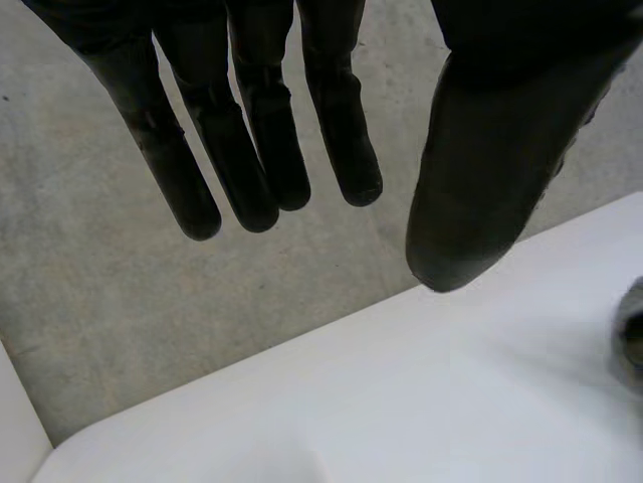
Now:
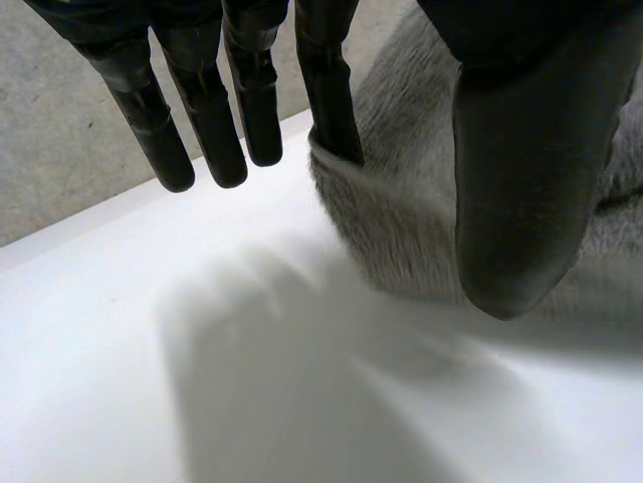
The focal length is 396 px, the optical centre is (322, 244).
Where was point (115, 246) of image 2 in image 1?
[286, 416]
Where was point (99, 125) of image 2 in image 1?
[268, 287]
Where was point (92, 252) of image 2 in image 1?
[266, 419]
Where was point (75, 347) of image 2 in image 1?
out of view
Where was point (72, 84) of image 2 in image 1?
[254, 254]
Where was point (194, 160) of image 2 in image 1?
[341, 320]
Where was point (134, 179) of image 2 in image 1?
[287, 334]
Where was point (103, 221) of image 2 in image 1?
[268, 381]
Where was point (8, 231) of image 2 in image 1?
[182, 375]
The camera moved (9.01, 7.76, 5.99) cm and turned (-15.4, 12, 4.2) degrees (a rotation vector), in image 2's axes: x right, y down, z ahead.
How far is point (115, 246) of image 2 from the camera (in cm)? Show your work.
Same point in image 1: (286, 416)
Lens distortion: small
With the camera's turn undone = (286, 416) rotated by (15.4, -12, -4.2) degrees = (214, 309)
Shift in x = 214 - 115 = 99 px
Pixels from centre = 214 - 322 = -108 px
Depth = (focal length · move right - pixels from centre · move ahead) / shift = (396 · 9.01 - (-108) · 5.99) / 99 = (3567.96 - (-646.92)) / 99 = 4214.88 / 99 = 42.6 cm
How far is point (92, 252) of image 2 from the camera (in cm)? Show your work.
Same point in image 1: (266, 419)
Lens distortion: small
With the camera's turn undone = (266, 419) rotated by (15.4, -12, -4.2) degrees = (194, 314)
Shift in x = 194 - 92 = 102 px
Pixels from centre = 194 - 322 = -128 px
Depth = (focal length · move right - pixels from centre · move ahead) / shift = (396 · 9.01 - (-128) · 5.99) / 102 = (3567.96 - (-766.72)) / 102 = 4334.68 / 102 = 42.5 cm
